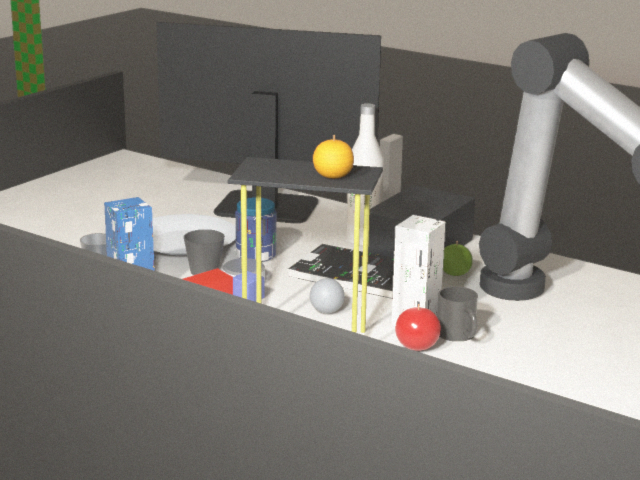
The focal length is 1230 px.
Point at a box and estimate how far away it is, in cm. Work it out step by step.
Position in the image: (417, 264)
Endpoints: (417, 306), (420, 216)
Apparent size = √((420 − 417)² + (306 − 216)²) = 90 px
Physical size ≈ 16.4 cm
Distance = focal length × physical size ÷ apparent size = 1230 × 16.4 ÷ 90 = 224.1 cm
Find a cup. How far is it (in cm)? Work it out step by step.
Position in the image: (204, 250)
Endpoints: (187, 253), (222, 247)
Apparent size = √((222 − 187)² + (253 − 247)²) = 36 px
Physical size ≈ 7.0 cm
Distance = focal length × physical size ÷ apparent size = 1230 × 7.0 ÷ 36 = 239.2 cm
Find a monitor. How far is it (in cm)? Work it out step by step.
Position in the image: (262, 98)
Endpoints: (158, 90), (378, 103)
Apparent size = √((378 − 158)² + (103 − 90)²) = 220 px
Physical size ≈ 51.0 cm
Distance = focal length × physical size ÷ apparent size = 1230 × 51.0 ÷ 220 = 285.1 cm
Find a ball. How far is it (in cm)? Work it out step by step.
Position in the image: (327, 295)
Endpoints: (315, 308), (339, 283)
Apparent size = √((339 − 315)² + (308 − 283)²) = 35 px
Physical size ≈ 6.6 cm
Distance = focal length × physical size ÷ apparent size = 1230 × 6.6 ÷ 35 = 231.9 cm
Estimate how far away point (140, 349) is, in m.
1.85
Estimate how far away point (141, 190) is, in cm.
296.9
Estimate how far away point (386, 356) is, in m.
1.59
